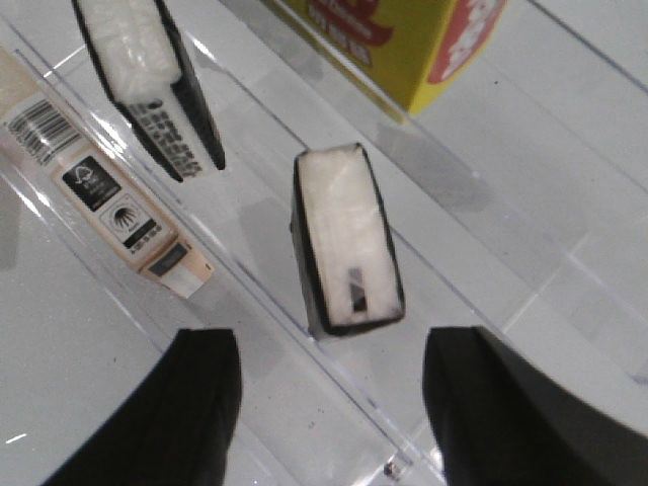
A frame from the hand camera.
I need to know which of the surface at x=115, y=200 and the surface at x=245, y=42 is farther from the camera.

the surface at x=245, y=42

Which of the two, the surface at x=74, y=434 or the surface at x=568, y=462, is further from the camera?

the surface at x=74, y=434

Looking at this photo, what's the depth of the surface at x=521, y=344?

28.9 centimeters

Would the surface at x=516, y=471 be more than 9 centimeters from the camera in this shot?

no

I need to know: is the surface at x=206, y=84 over 16 centimeters from the camera?

yes

